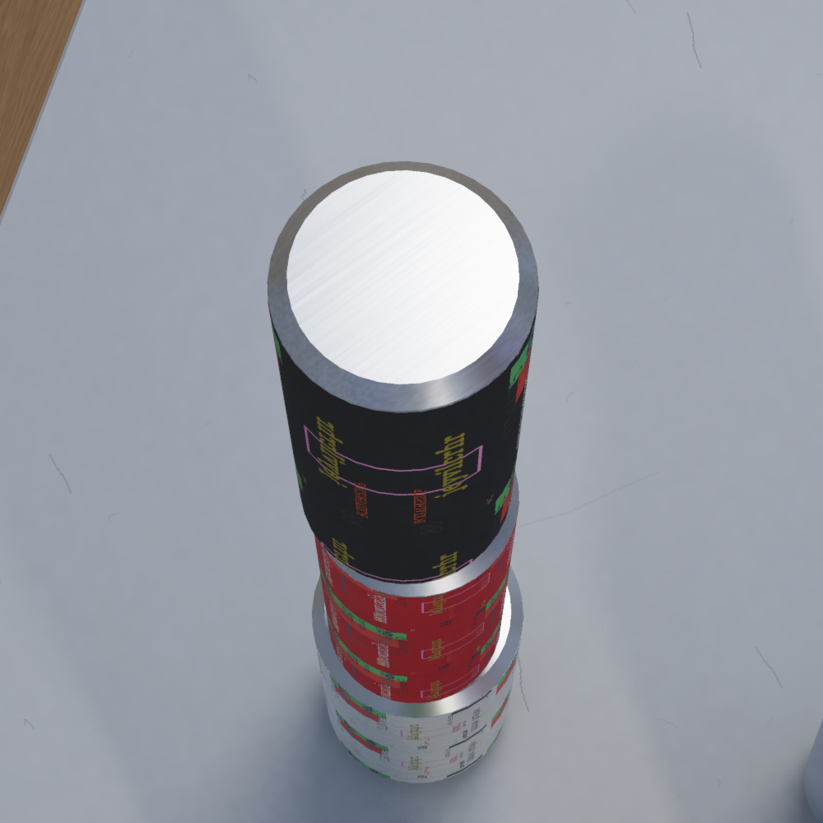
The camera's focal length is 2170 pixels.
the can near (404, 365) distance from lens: 16.3 in
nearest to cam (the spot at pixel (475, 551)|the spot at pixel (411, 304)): the spot at pixel (411, 304)
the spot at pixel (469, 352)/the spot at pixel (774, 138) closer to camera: the spot at pixel (469, 352)
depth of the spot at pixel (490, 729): 29.1 in
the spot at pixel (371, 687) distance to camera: 25.7 in
